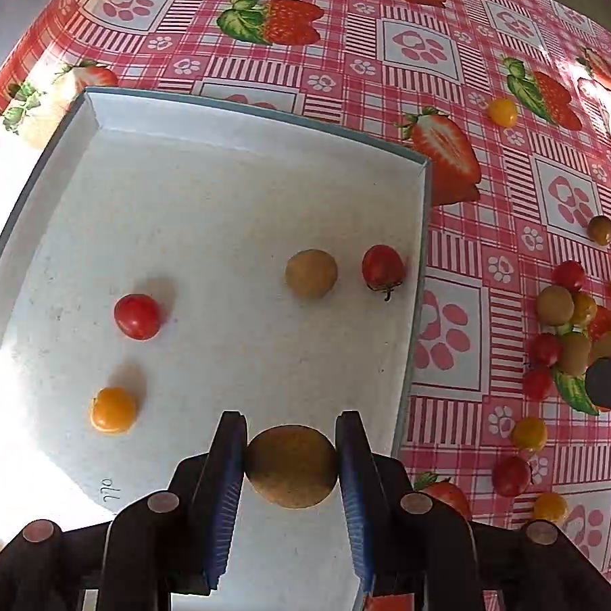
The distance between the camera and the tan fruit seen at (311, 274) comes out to 0.194m.
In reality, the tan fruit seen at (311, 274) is 0.026m wide.
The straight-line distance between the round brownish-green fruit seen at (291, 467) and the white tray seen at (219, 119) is 0.190m.
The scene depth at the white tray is 0.213m.
